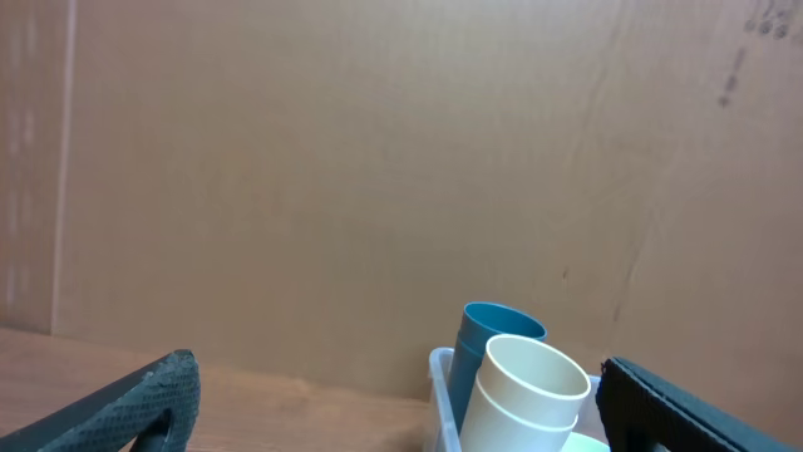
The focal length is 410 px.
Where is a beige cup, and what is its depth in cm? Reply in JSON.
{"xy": [522, 363], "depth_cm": 38.6}
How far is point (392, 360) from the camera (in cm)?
61.6
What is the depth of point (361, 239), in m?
0.578
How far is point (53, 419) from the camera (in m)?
0.062
